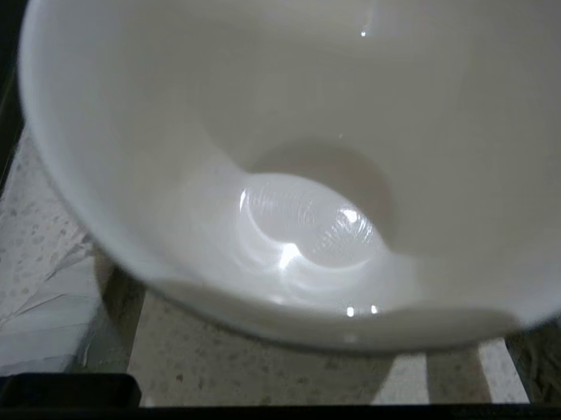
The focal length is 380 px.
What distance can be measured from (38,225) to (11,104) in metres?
0.057

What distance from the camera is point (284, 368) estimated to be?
0.122 meters

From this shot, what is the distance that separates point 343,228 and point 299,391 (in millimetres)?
56

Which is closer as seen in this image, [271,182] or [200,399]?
[200,399]

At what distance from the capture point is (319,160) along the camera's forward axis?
0.471 ft

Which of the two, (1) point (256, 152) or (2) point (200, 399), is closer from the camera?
(2) point (200, 399)

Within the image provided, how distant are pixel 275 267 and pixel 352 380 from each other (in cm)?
4.3

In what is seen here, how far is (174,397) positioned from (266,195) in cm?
7.4

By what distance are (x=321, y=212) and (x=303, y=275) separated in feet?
0.084

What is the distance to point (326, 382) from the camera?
0.120 meters

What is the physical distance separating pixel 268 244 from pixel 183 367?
1.93 inches

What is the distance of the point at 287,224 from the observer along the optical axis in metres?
0.137

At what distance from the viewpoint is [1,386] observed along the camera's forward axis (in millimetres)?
60

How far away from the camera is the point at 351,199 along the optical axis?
0.459ft

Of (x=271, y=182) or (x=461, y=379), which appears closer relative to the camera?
(x=461, y=379)

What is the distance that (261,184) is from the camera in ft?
0.467

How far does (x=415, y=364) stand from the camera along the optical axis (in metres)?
0.121

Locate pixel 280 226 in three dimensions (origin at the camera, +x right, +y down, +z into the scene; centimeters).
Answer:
(0.0, 0.6, 13.7)

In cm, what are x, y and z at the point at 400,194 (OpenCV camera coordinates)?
(4.3, -0.5, 13.5)

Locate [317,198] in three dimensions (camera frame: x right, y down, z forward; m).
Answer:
(0.014, -0.004, 0.141)

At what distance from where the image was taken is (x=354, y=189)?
0.462 feet
